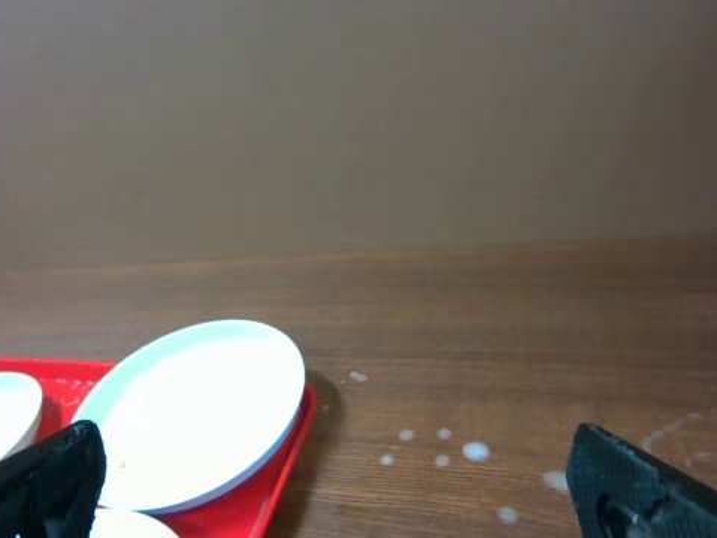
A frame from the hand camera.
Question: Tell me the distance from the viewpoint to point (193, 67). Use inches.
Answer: 22.5in.

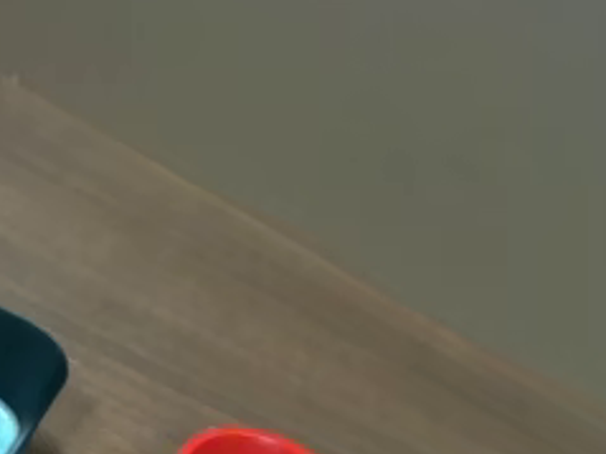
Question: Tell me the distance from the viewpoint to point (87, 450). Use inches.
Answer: 13.3in.

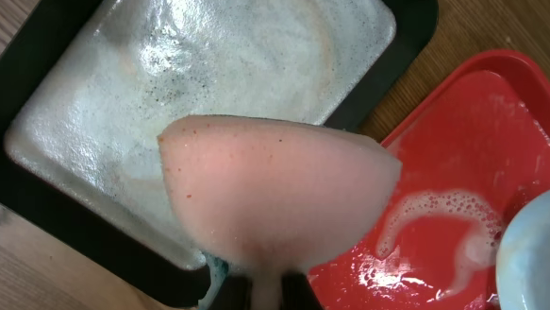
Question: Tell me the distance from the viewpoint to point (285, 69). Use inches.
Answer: 8.8in.

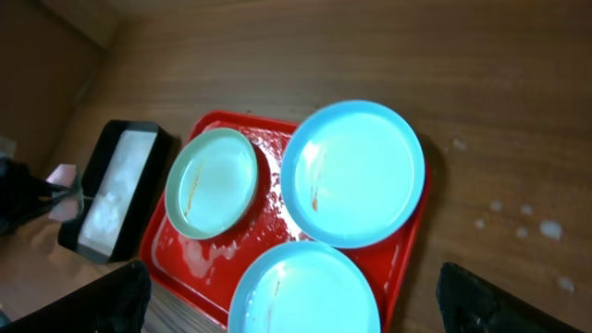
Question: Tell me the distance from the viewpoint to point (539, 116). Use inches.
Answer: 12.9in.

